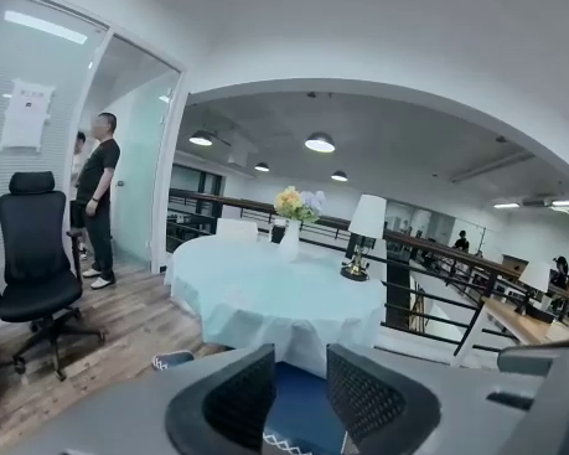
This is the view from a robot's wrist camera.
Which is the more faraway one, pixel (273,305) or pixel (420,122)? Seen from the camera, of pixel (273,305) and pixel (420,122) the further one is pixel (420,122).
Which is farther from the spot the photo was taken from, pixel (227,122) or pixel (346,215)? Comparing pixel (346,215) and pixel (227,122), the more distant object is pixel (346,215).
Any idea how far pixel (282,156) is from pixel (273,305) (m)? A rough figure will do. Pixel (273,305) lies at a distance from pixel (282,156) of about 6.3 m.
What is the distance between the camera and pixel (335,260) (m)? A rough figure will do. In camera coordinates, pixel (335,260) has a depth of 1.1 m.
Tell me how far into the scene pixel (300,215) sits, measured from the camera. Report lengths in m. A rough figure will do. Measured from the camera, pixel (300,215) is 0.8 m away.
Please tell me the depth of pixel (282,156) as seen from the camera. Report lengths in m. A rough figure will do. From the viewpoint of this photo, pixel (282,156) is 6.2 m away.
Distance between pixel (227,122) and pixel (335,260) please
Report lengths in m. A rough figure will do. Measured point to point, pixel (227,122) and pixel (335,260) are 5.5 m apart.
